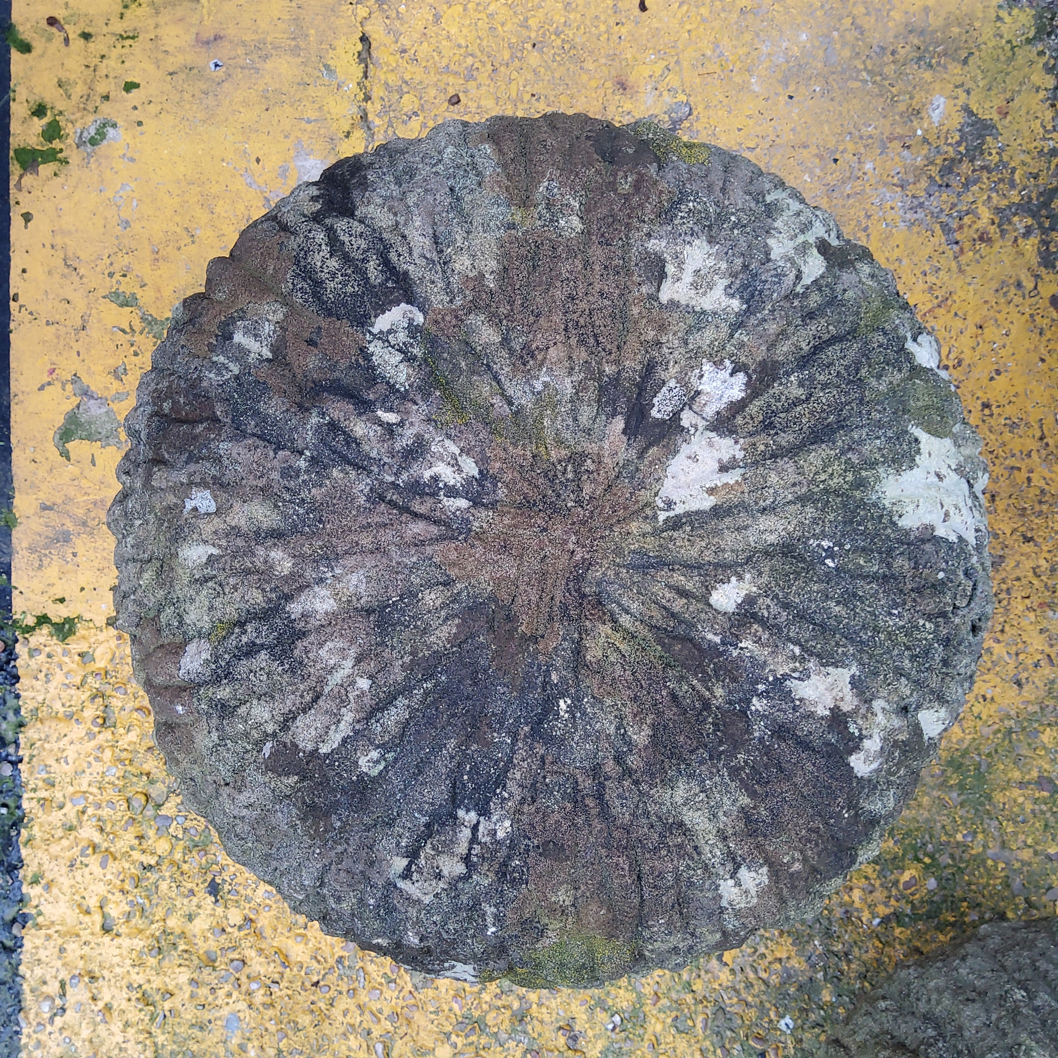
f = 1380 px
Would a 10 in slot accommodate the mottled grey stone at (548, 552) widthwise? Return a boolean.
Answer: False
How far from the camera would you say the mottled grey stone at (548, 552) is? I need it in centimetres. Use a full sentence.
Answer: The mottled grey stone at (548, 552) sits 55.4 cm from the camera.
